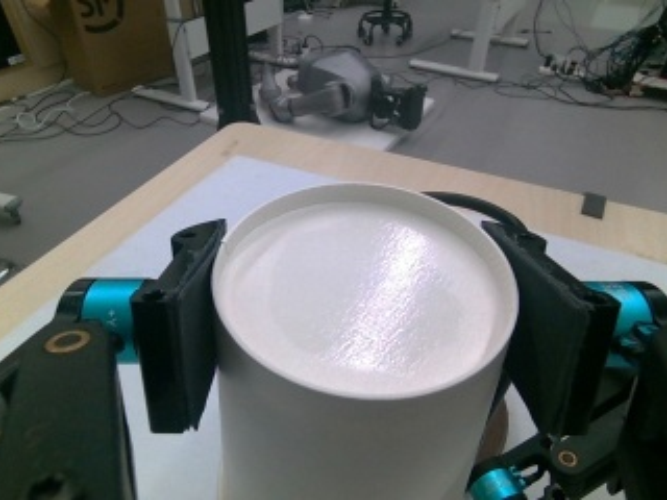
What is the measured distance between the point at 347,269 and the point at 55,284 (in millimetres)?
355

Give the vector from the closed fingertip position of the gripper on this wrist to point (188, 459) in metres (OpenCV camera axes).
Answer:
(-0.088, 0.113, 0.142)

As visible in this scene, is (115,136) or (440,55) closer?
(115,136)

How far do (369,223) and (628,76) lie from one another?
9.319 feet

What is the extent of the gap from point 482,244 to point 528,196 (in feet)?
1.472

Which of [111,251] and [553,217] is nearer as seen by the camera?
[111,251]

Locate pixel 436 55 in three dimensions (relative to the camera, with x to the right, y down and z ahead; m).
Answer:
(0.617, -1.174, 2.746)

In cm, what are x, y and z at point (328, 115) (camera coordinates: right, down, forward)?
(-2.4, -56.0, 188.5)

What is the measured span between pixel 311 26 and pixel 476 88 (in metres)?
1.374

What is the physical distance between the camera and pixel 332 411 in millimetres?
70

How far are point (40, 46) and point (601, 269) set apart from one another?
8.894ft

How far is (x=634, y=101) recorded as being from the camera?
2.272 metres

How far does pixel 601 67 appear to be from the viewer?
2.489m

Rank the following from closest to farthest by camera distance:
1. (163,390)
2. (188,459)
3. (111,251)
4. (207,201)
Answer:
(163,390) < (188,459) < (111,251) < (207,201)

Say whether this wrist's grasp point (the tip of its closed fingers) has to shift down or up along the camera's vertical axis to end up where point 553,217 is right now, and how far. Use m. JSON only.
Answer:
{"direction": "up", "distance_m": 0.040}

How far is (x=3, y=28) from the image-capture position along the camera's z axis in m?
2.076

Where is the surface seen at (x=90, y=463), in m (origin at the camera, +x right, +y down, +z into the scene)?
(-0.026, 0.023, 0.047)

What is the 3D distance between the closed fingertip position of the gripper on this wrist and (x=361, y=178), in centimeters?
42.2

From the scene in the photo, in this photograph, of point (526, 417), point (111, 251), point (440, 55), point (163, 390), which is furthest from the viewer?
point (440, 55)

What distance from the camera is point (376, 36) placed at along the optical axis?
3.044 meters

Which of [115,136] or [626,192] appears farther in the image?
[115,136]

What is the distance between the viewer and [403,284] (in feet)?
0.293

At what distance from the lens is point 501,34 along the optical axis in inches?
117.46

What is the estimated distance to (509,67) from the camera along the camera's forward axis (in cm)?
259.8

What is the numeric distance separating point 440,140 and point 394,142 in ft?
0.692

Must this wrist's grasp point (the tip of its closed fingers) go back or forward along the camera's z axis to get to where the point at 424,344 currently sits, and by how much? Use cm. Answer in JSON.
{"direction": "back", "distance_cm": 3.5}

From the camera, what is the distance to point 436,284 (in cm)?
8.9
